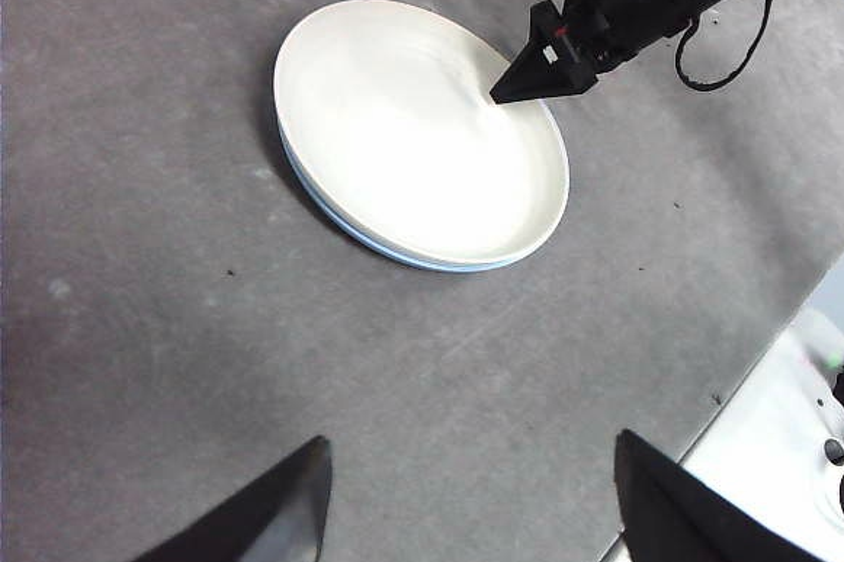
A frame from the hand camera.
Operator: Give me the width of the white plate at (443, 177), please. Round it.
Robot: ~21 centimetres.
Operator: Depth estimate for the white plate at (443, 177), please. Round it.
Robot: ~45 centimetres.
